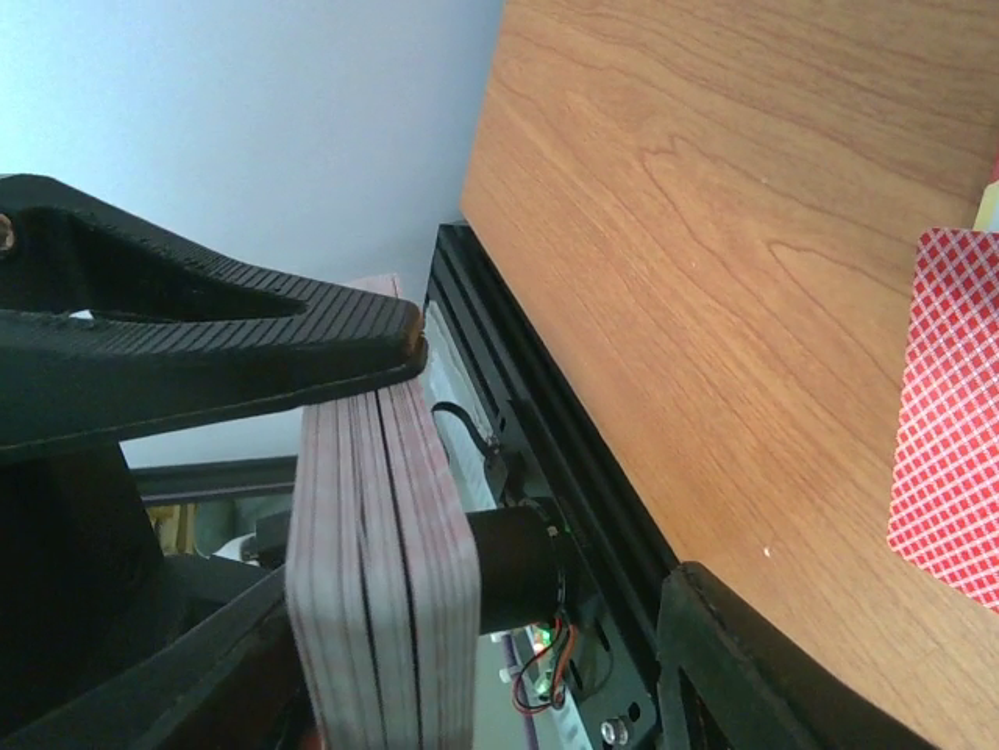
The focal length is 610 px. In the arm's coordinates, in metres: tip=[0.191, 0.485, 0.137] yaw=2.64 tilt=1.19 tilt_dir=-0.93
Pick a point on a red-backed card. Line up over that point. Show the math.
Red-backed card: at (945, 491)
Where the gripper would land: (970, 512)
Error right in the picture ≈ -0.006 m
Error up in the picture ≈ 0.004 m
Picture right, in the arm's axes = (cos(yaw), sin(yaw)) = (cos(2.64), sin(2.64)) = (-0.877, 0.481)
Picture up, in the arm's axes = (-sin(yaw), cos(yaw)) = (-0.481, -0.877)
Move = error right * picture right + error up * picture up = -0.006 * (-0.877, 0.481) + 0.004 * (-0.481, -0.877) = (0.003, -0.006) m
New position = tip + move = (0.191, 0.485) + (0.003, -0.006) = (0.194, 0.479) m
Distance to move = sqrt(0.003^2 + (-0.006)^2) = 0.007 m
Lined up already (within 0.02 m)? 0.007 < 0.02, so yes
